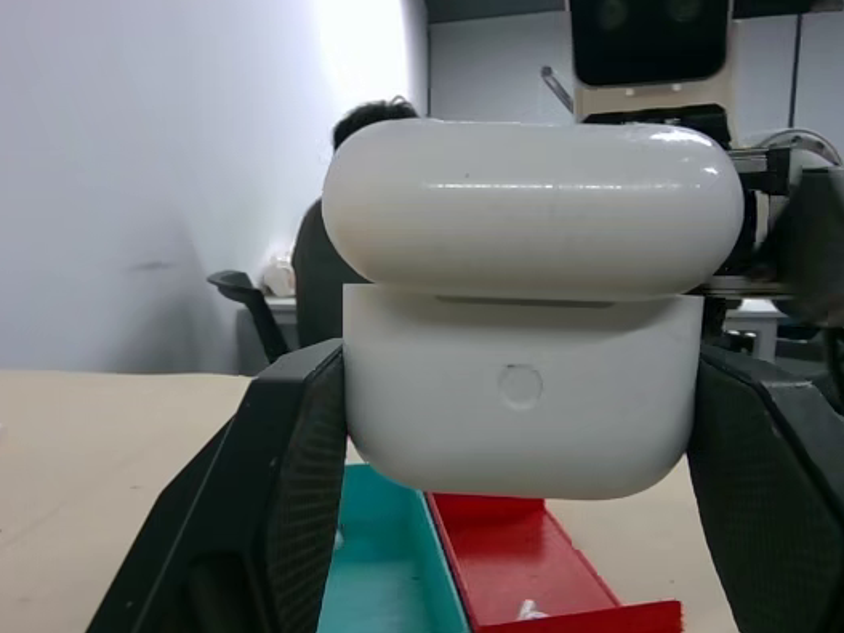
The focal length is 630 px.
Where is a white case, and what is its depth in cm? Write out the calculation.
Pixel: (524, 327)
Opposite edges: (346, 387), (692, 399)
Apparent size = √((692 − 346)² + (399 − 387)²) = 346 px
Actual size ≈ 4.9 cm
Distance from the camera = focal length × actual size ÷ apparent size = 630 × 4.9 ÷ 346 = 8.9 cm
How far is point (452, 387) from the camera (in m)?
0.088
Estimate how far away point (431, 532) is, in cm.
28.0
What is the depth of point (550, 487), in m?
0.088
